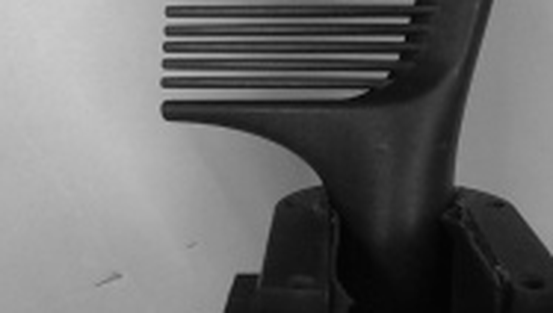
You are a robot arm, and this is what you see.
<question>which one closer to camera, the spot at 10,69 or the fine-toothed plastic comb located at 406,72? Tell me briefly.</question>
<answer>The fine-toothed plastic comb located at 406,72 is nearer.</answer>
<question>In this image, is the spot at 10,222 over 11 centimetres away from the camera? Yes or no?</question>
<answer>Yes.</answer>
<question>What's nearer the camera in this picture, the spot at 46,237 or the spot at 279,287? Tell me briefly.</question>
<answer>The spot at 279,287, I think.</answer>
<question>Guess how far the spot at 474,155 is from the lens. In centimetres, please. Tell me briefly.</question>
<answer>Approximately 13.7 centimetres.</answer>
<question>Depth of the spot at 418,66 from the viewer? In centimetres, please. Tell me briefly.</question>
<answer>Looks like 8.9 centimetres.</answer>
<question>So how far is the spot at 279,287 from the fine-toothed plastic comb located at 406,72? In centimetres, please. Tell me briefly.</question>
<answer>roughly 3.6 centimetres</answer>
